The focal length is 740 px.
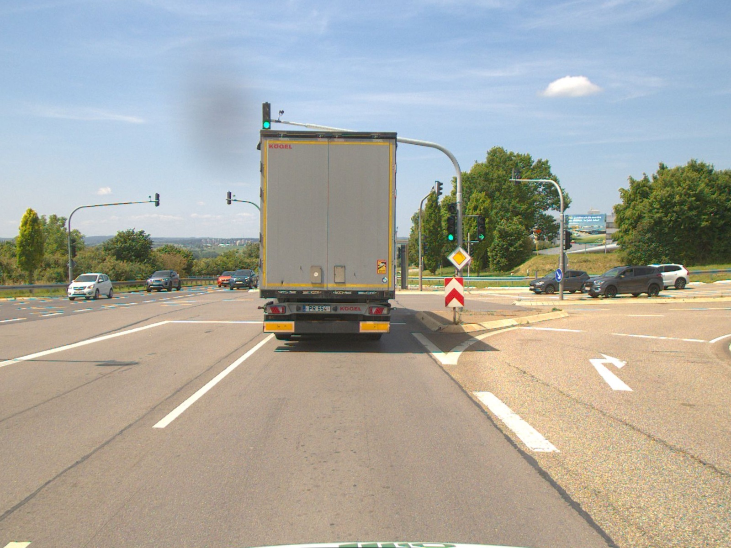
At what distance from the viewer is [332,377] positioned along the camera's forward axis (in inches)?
414

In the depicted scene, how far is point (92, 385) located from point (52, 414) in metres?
1.92

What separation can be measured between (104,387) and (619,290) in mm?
35945

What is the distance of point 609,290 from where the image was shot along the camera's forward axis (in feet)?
134

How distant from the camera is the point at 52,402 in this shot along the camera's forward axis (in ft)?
27.4

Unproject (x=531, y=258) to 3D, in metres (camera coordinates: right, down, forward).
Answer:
(16.36, -1.43, 72.87)

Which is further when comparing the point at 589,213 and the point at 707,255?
the point at 589,213

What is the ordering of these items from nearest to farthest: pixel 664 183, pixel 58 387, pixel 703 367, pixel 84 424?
pixel 84 424
pixel 58 387
pixel 703 367
pixel 664 183

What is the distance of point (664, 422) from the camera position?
25.3ft

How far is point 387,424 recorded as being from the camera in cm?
739

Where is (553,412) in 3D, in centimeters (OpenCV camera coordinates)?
(209, 147, 825)

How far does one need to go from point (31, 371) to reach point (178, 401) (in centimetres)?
352

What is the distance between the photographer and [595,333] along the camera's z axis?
19.1 meters

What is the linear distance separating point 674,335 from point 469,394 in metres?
12.3

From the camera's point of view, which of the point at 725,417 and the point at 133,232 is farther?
the point at 133,232

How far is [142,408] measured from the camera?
807cm

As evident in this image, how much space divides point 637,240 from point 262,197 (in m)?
61.1

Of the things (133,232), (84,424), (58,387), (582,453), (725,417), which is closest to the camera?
(582,453)

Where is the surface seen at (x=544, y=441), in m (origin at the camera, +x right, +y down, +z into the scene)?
(1.62, 1.44, 6.68)

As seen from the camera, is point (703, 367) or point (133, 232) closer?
point (703, 367)

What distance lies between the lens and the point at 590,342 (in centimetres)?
1666

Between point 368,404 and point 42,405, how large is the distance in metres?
3.60

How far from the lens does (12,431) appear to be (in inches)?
269
